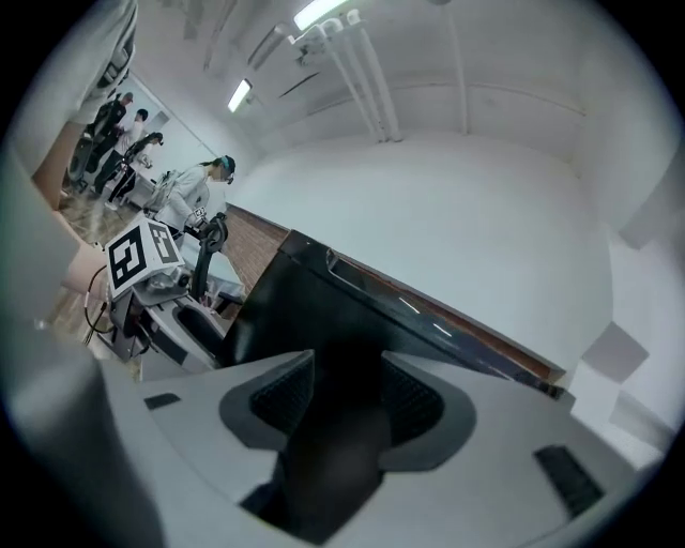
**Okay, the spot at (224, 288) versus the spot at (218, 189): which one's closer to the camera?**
the spot at (224, 288)

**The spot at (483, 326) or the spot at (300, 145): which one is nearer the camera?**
That would be the spot at (483, 326).

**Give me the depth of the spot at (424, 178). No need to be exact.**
Its depth is about 1.0 meters.

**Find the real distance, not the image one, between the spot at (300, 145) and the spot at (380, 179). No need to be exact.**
2.5 meters or so.

